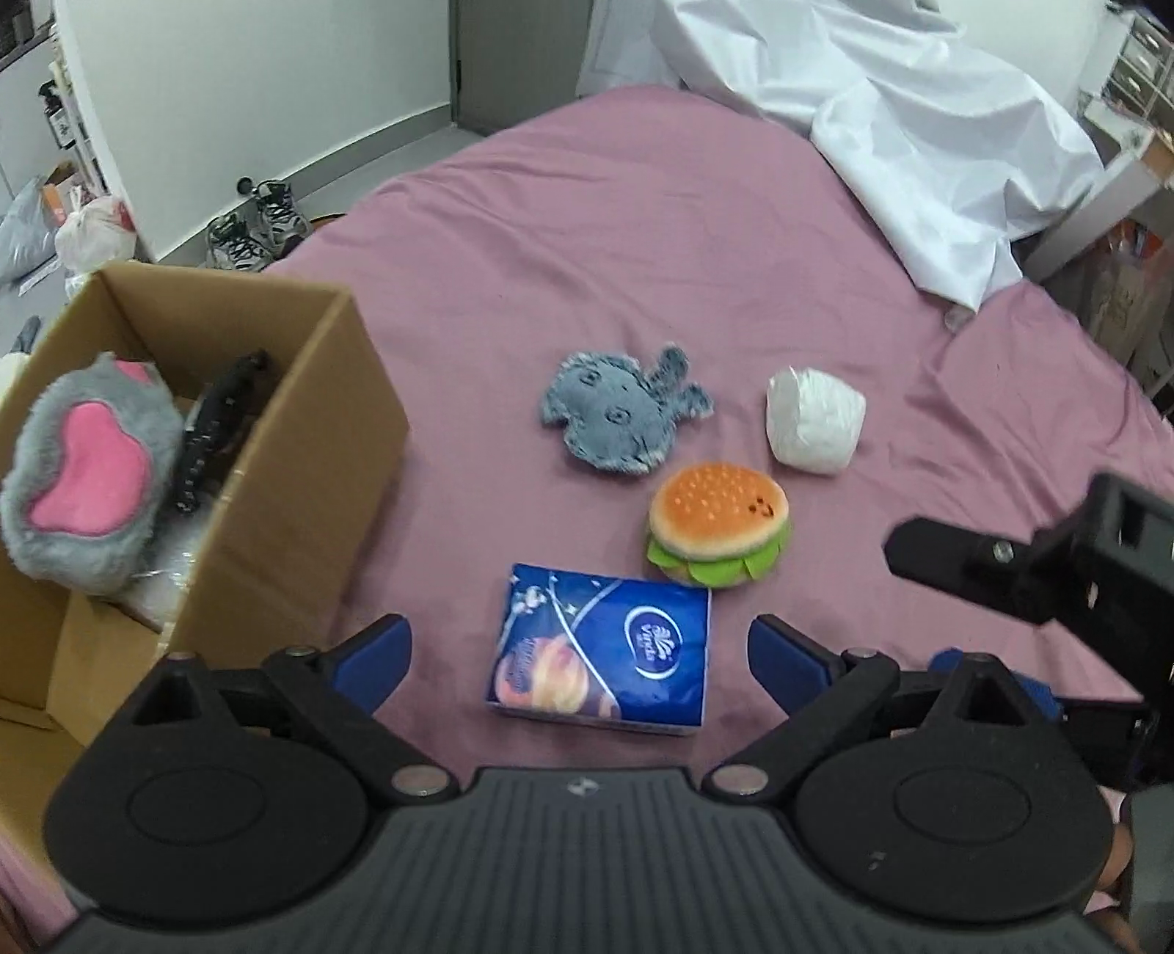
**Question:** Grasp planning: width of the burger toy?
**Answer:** 2.0 inches

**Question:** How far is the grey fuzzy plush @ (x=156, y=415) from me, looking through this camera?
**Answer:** 6.1 inches

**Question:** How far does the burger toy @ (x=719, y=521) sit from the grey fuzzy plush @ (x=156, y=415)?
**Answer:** 8.2 inches

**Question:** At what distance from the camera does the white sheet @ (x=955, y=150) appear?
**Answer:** 15.6 inches

